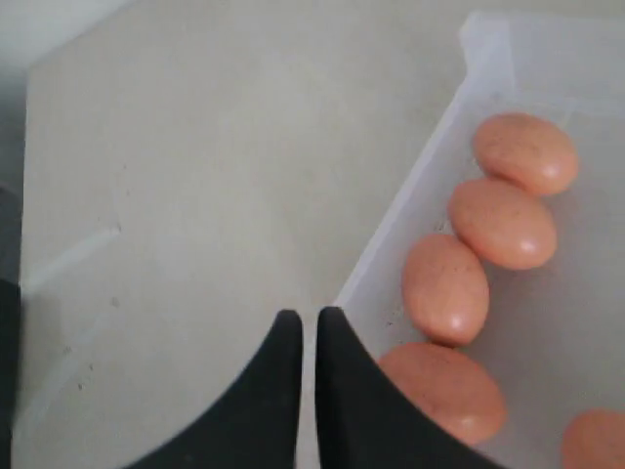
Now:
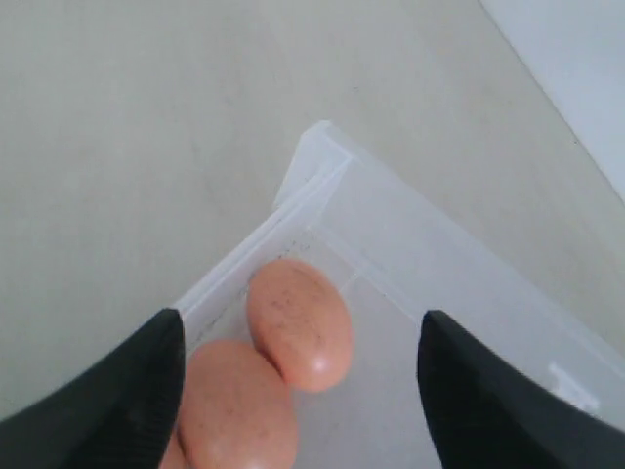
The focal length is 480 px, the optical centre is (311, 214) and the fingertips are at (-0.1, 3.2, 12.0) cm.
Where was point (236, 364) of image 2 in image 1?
[481, 188]
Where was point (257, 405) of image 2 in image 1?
[504, 203]
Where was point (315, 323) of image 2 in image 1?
[527, 141]
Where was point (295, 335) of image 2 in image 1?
[515, 156]
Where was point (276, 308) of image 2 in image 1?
[492, 146]
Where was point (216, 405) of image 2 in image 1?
[475, 210]
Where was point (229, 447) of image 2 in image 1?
[494, 228]
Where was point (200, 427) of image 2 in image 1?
[470, 225]
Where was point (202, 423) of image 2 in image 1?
[471, 223]
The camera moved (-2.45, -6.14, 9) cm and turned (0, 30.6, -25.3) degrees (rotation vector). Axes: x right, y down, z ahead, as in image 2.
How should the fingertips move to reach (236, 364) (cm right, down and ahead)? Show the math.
In image 1: (481, 188)
Lens distortion: small
With the camera's turn undone = (481, 188) rotated by (0, -30.6, 25.3) degrees = (220, 206)
Parallax in y = 206 - 364 = -158 px
Pixels from centre = 206 - 214 = -8 px
Depth = (focal length * move down - pixels from centre * move ahead) / parallax = (480 * (-6.14) - (-8) * 9) / (-158) = (-2947.2 - (-72)) / (-158) = -2875.2 / (-158) = 18.2 cm
Right of the camera = (x - centre x) * depth / focal length = (236 - 311) * 18.2 / 480 = -2.8 cm
Down from the camera = (y - centre y) * depth / focal length = (364 - 214) * 18.2 / 480 = 5.7 cm
Offset = (right, down, depth) - fingertips = (-2.8, 5.7, 18.2) - (-0.1, 3.2, 12.0) = (-2.7, 2.5, 6.2) cm
Between the fingers? no
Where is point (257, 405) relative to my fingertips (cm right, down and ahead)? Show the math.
In image 1: (504, 203)
Lens distortion: small
With the camera's turn undone = (504, 203) rotated by (0, -30.6, 25.3) degrees = (233, 227)
Parallax in y = 227 - 405 = -178 px
Pixels from centre = 227 - 214 = 13 px
Depth = (focal length * move down - pixels from centre * move ahead) / parallax = (480 * (-6.14) - 13 * 9) / (-178) = (-2947.2 - 117) / (-178) = -3064.2 / (-178) = 17.2 cm
Right of the camera = (x - centre x) * depth / focal length = (257 - 311) * 17.2 / 480 = -1.9 cm
Down from the camera = (y - centre y) * depth / focal length = (405 - 214) * 17.2 / 480 = 6.8 cm
Offset = (right, down, depth) - fingertips = (-1.9, 6.8, 17.2) - (-0.1, 3.2, 12.0) = (-1.8, 3.6, 5.2) cm
Between the fingers? no
